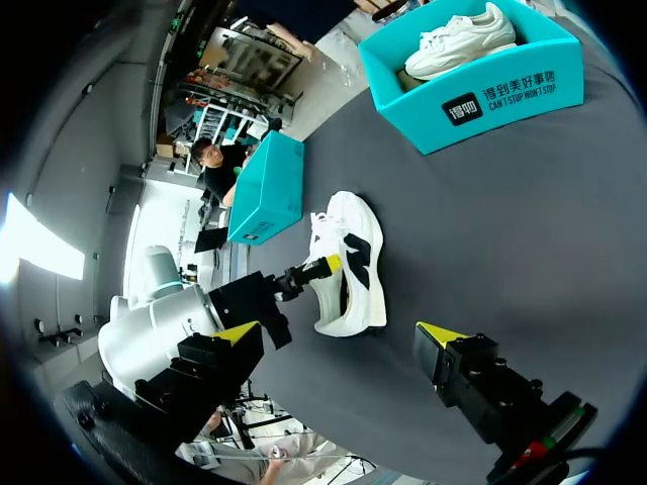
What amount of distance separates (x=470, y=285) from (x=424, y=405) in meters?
0.220

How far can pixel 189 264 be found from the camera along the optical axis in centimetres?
333.0

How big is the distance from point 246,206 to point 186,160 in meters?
4.541

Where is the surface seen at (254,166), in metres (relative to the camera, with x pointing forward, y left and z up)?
(0.786, 0.354, 0.344)

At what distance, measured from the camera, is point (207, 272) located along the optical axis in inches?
70.64

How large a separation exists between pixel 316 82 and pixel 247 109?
116.3 cm

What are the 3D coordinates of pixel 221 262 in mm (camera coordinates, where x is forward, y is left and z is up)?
(1501, 931, -105)

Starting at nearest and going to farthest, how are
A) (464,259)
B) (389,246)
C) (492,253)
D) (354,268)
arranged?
(492,253) < (464,259) < (354,268) < (389,246)

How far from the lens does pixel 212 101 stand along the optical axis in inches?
85.93

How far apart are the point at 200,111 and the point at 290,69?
2452 millimetres

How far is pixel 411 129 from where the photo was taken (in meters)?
0.282

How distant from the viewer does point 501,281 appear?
0.746 feet

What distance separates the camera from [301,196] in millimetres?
642

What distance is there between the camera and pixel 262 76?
10.888 ft

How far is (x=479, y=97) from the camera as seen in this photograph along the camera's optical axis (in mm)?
189

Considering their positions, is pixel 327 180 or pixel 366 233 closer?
pixel 366 233

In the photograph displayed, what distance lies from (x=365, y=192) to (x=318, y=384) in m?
0.488

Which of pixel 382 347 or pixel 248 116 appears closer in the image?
pixel 382 347

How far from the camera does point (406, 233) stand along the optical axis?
357mm

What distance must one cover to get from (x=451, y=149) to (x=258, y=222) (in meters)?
0.567

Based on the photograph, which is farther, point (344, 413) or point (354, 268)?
point (344, 413)

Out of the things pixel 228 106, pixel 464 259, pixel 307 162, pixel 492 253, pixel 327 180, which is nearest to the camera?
pixel 492 253

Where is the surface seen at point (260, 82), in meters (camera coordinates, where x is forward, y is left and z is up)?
(3.390, 1.752, 3.695)
